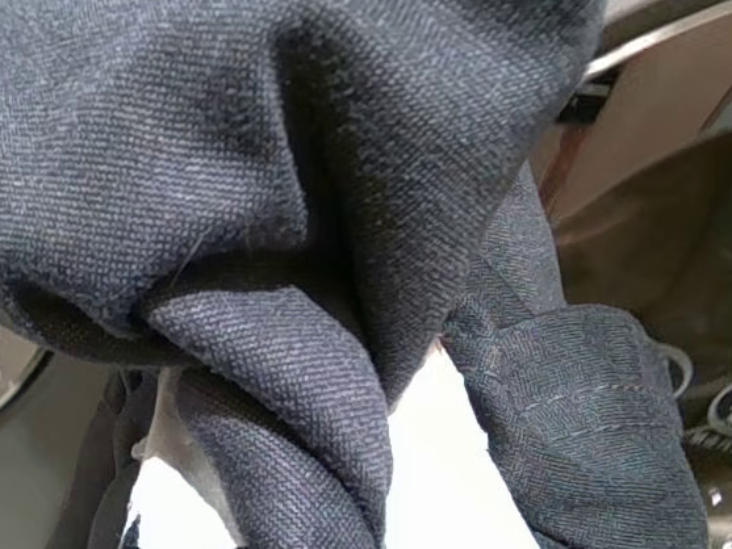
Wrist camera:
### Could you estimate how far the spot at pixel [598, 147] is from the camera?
approximately 44.5 cm

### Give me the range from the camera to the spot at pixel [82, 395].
approximately 57.5 cm

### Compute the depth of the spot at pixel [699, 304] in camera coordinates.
approximately 52.4 cm

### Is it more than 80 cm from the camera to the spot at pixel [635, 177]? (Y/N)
N

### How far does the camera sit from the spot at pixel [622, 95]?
approximately 42.8 cm

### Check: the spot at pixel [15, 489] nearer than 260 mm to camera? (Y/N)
N

